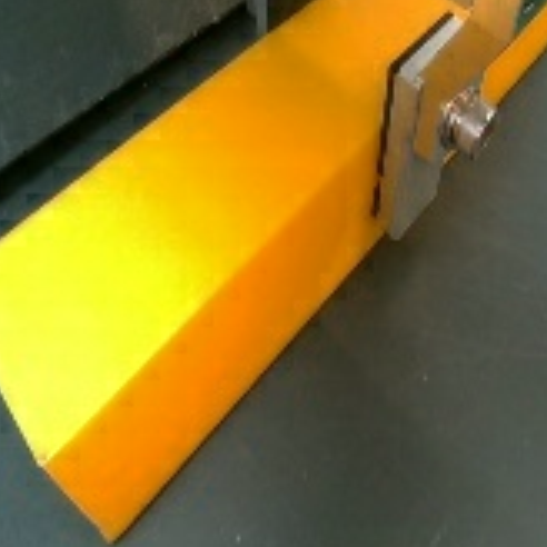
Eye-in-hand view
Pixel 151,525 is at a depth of 118 mm.
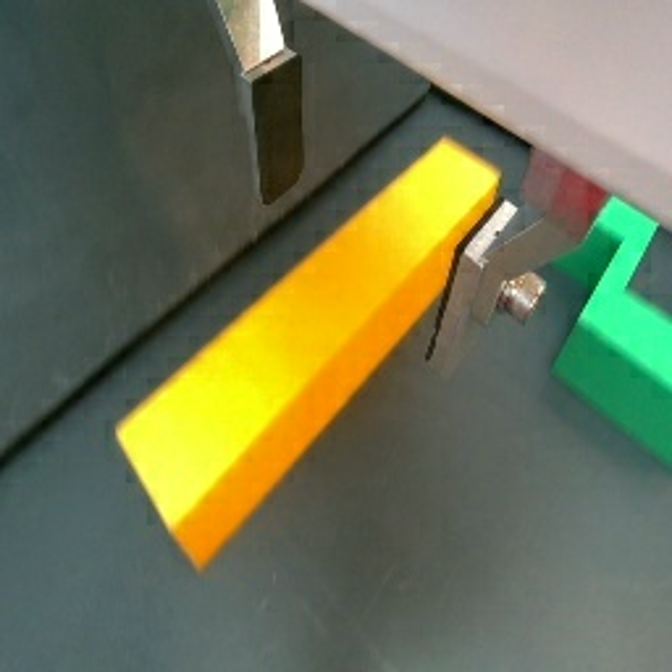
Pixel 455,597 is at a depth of 153 mm.
